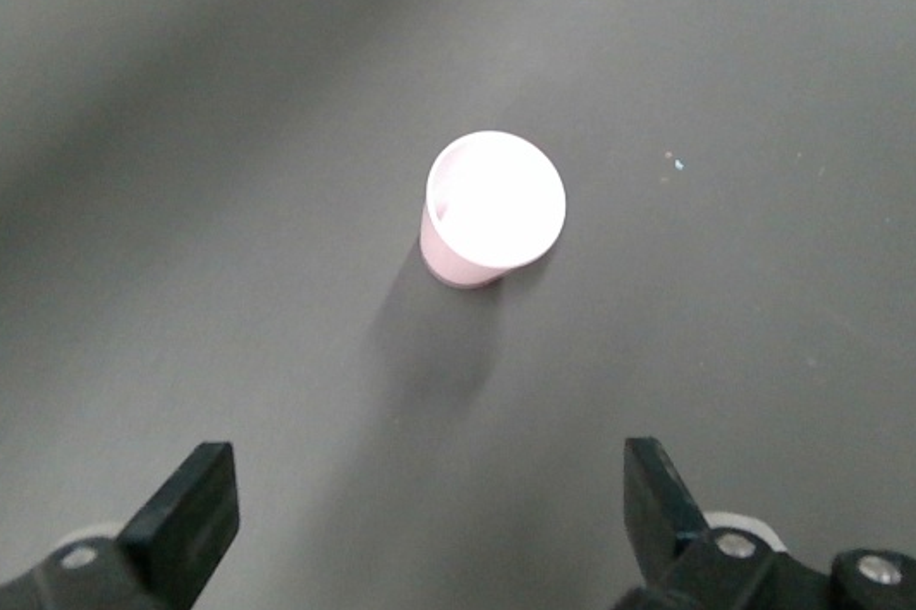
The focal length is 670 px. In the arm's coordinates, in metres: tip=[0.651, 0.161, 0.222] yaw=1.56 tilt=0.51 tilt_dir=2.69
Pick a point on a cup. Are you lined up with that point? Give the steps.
Cup: pixel (495, 208)
Where the gripper would land: (368, 489)
Offset right in the picture ≈ 0.063 m
Offset up in the picture ≈ 0.149 m
Picture right, in the arm's axes = (cos(yaw), sin(yaw)) = (cos(1.56), sin(1.56)) = (0.011, 1.000)
Picture up, in the arm's axes = (-sin(yaw), cos(yaw)) = (-1.000, 0.011)
Move = offset right × picture right + offset up × picture up = 0.063 × (0.011, 1.000) + 0.149 × (-1.000, 0.011) = (-0.148, 0.065) m
New position = tip + move = (0.651, 0.161) + (-0.148, 0.065) = (0.503, 0.226) m
Length of the move = √((-0.148)² + 0.065²) = 0.162 m
Lined up (within 0.02 m)? 0.162 ≥ 0.02, so no
